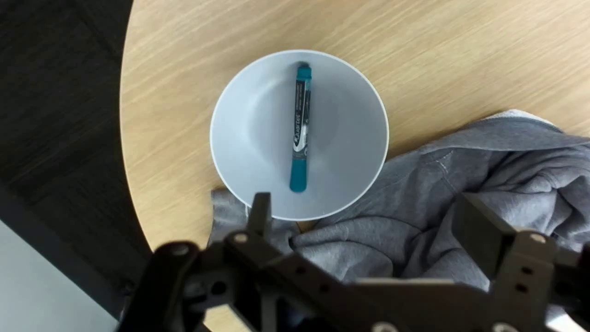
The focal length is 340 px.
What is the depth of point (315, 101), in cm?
36.3
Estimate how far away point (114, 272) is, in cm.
133.3
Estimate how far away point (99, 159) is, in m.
1.143
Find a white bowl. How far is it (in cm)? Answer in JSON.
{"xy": [352, 133], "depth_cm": 36.7}
